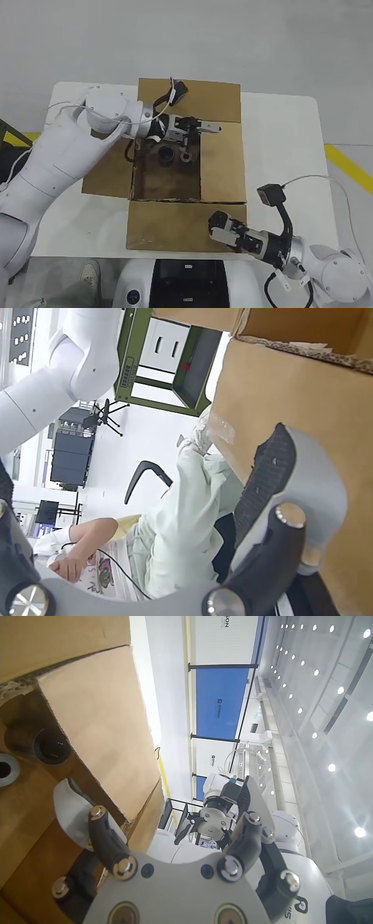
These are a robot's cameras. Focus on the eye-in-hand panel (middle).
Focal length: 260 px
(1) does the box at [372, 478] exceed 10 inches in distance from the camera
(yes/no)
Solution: no
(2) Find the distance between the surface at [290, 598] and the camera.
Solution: Around 8.6 centimetres.
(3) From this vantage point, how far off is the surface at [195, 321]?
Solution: Its depth is about 30.6 centimetres.
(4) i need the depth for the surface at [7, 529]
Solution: Maybe 7.1 centimetres.
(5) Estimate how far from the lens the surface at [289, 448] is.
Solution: It's 9.4 centimetres away.
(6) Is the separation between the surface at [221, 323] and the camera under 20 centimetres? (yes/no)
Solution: no
